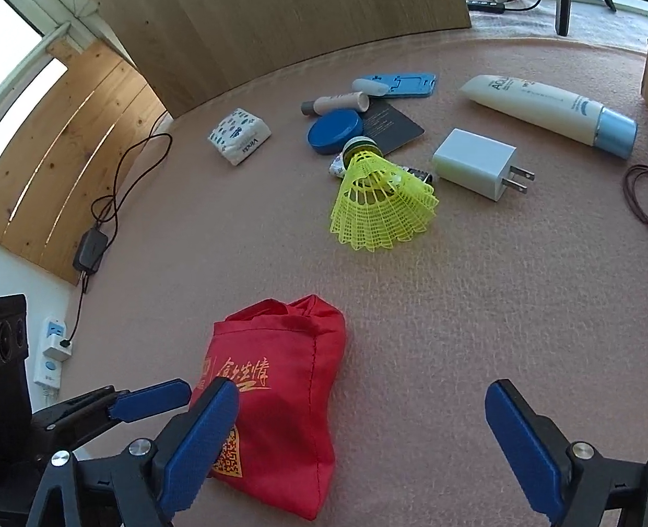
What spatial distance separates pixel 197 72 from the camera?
459mm

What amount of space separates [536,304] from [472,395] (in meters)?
0.06

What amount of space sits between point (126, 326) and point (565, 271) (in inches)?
16.10

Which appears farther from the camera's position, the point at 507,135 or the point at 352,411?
the point at 507,135

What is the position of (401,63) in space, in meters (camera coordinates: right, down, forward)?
(0.077, -0.222, 0.297)

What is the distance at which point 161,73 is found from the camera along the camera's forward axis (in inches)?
18.44

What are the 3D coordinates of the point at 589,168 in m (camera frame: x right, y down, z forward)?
(0.176, -0.070, 0.157)

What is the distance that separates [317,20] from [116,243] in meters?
0.43

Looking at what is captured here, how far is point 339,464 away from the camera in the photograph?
15.6cm

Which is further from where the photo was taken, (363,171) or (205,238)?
(205,238)

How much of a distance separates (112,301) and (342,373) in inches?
13.67

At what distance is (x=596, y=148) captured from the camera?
15.9cm

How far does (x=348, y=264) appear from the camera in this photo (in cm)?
21.1

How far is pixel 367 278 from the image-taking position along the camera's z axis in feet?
0.66

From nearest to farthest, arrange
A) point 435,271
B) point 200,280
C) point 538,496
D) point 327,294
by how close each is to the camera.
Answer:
point 538,496 < point 435,271 < point 327,294 < point 200,280

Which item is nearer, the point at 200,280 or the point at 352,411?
the point at 352,411

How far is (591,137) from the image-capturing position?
14.8 centimetres

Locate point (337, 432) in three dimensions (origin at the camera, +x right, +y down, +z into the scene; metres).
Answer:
(0.006, 0.095, 0.165)

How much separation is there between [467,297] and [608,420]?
0.11m

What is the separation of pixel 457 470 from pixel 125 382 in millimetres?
324

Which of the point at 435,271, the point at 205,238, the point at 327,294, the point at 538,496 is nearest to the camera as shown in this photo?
the point at 538,496

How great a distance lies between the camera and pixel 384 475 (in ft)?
0.47

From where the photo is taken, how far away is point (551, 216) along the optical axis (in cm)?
15.9
